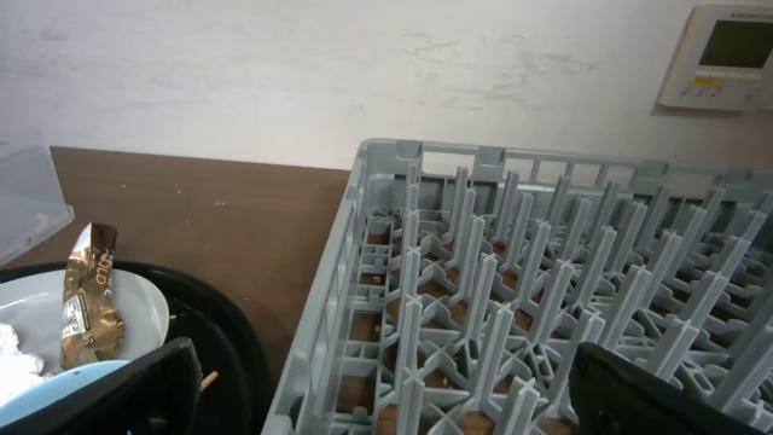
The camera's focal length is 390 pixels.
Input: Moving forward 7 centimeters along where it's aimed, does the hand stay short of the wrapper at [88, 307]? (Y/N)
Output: Y
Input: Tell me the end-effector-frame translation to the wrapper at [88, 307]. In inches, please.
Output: Move 8.8 inches left, 4.5 inches down and 6.5 inches forward.
